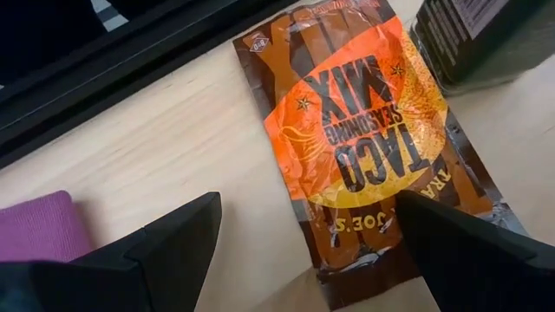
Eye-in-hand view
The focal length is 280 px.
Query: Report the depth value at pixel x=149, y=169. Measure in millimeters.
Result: 119 mm
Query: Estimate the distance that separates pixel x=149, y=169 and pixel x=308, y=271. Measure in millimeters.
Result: 77 mm
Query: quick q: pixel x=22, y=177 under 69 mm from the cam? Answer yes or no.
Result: No
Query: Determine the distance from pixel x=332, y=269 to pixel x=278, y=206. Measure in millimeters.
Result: 31 mm
